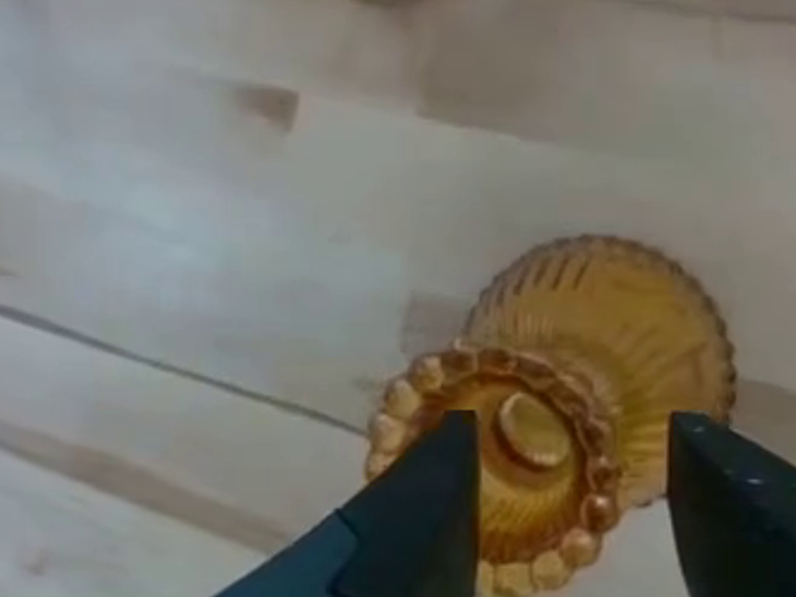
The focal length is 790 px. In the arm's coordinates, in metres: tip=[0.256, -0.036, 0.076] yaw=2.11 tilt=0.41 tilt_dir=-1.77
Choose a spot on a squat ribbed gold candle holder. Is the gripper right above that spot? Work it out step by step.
Squat ribbed gold candle holder: pixel (564, 401)
Where the gripper would land: (595, 451)
Offset right in the image ≈ -0.005 m
Offset up in the image ≈ 0.007 m
Image right, in the arm's axes = (cos(yaw), sin(yaw)) = (cos(2.11), sin(2.11)) = (-0.513, 0.858)
Image up, in the arm's axes = (-sin(yaw), cos(yaw)) = (-0.858, -0.513)
Move = offset right × image right + offset up × image up = -0.005 × (-0.513, 0.858) + 0.007 × (-0.858, -0.513) = (-0.003, -0.008) m
Target = tip + move = (0.256, -0.036) + (-0.003, -0.008) = (0.253, -0.044) m
Length of the move = √((-0.003)² + (-0.008)²) = 0.009 m
Lined up (within 0.02 m)? 0.009 < 0.02, so yes
